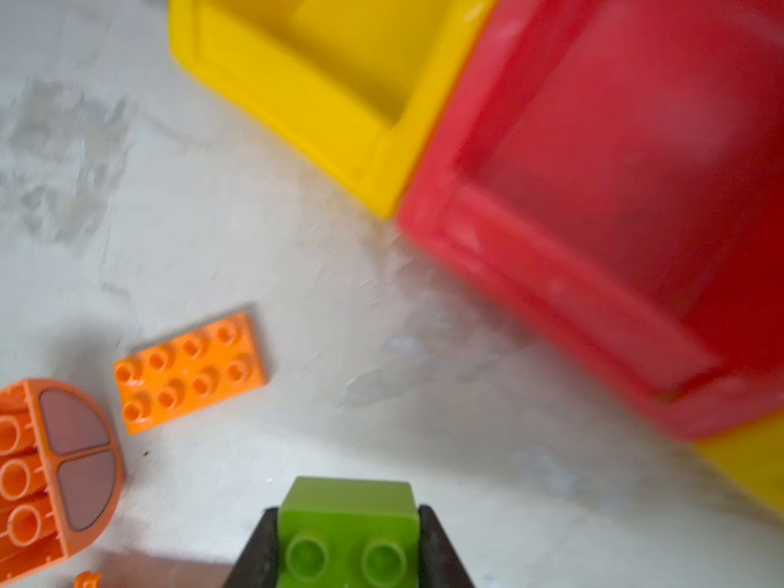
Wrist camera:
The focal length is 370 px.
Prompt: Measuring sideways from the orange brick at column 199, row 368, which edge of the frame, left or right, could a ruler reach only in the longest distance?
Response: Right.

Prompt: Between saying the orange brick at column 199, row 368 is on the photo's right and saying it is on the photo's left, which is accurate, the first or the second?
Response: The second.

